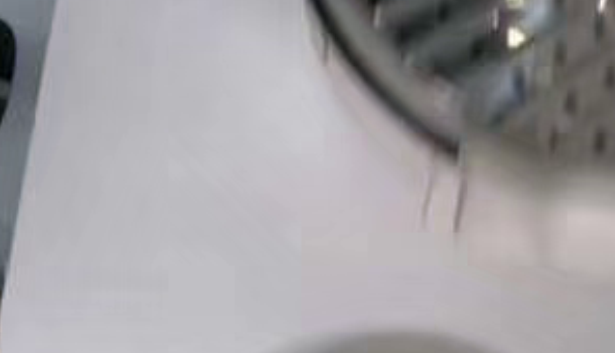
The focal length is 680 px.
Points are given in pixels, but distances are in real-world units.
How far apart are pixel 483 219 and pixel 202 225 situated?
244 mm

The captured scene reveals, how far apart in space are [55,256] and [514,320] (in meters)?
0.30

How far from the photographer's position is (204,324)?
1.491ft

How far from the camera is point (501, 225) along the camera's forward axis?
0.26 meters

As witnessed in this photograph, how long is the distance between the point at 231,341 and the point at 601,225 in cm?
27.2

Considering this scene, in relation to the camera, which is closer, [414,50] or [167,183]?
[414,50]

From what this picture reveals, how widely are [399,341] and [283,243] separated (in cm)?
10.1

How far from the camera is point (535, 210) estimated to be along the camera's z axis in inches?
10.09

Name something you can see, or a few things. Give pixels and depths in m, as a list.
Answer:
- steamer (601,57): 0.318 m

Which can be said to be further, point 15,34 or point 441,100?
point 15,34

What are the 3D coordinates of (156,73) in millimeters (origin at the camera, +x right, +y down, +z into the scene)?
(-94, -65, 480)

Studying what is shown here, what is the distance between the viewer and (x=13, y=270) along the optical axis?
467mm

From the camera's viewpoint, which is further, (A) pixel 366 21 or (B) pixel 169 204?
(B) pixel 169 204

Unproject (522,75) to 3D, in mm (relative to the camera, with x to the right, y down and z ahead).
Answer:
(103, -48, 318)

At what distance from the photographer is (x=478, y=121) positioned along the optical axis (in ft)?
0.85

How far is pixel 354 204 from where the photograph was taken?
1.511 feet

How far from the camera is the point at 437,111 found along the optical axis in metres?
0.27

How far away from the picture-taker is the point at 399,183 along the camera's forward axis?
1.511 ft
